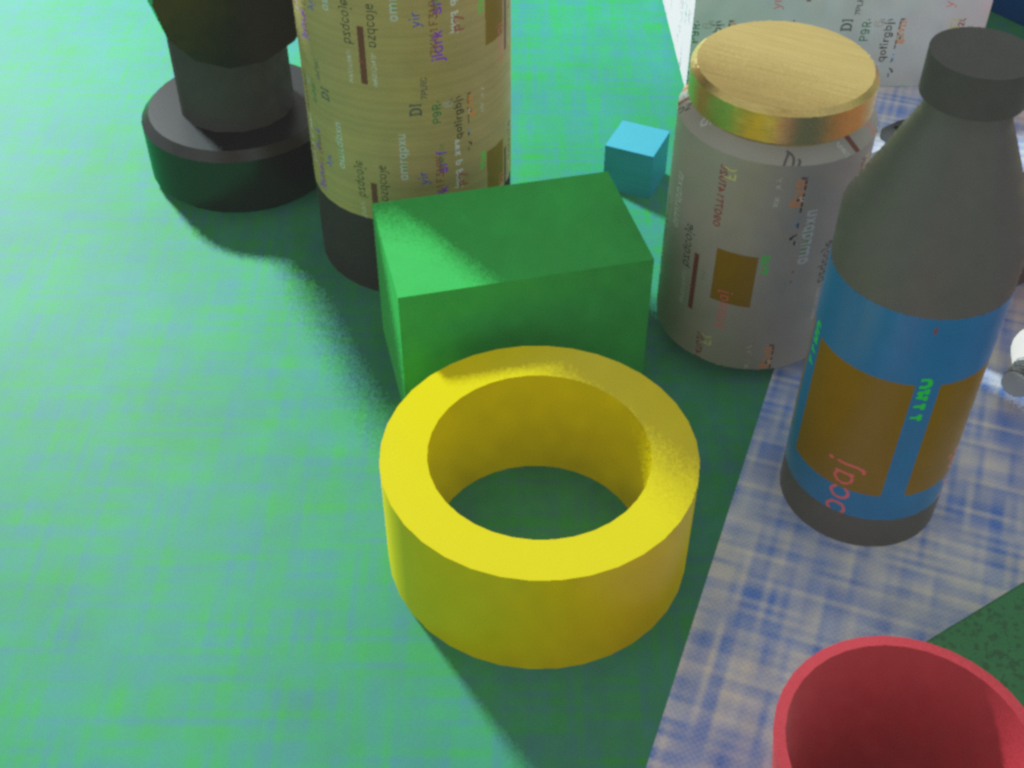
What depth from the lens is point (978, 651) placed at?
1.245 feet

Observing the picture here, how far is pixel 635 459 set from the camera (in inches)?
17.38

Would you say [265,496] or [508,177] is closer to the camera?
[265,496]

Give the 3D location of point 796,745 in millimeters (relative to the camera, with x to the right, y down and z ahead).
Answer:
(77, 98, 335)

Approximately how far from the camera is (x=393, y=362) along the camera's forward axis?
512 mm

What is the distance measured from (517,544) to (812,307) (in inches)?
6.98

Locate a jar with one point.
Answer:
(760,187)

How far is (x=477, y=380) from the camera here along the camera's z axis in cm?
44.3

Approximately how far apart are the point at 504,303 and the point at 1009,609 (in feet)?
0.66

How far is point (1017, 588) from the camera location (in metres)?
0.40

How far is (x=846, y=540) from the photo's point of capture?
44.9cm

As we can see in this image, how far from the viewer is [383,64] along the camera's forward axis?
18.66 inches

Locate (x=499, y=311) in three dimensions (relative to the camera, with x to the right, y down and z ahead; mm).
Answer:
(-5, -27, 464)

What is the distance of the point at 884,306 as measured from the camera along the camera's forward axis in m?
0.38

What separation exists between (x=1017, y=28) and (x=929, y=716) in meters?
0.53

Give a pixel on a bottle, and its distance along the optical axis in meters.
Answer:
(912, 300), 0.372 meters

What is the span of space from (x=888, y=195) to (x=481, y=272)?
0.508 ft

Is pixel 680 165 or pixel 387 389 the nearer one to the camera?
pixel 680 165

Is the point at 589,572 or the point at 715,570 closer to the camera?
the point at 589,572
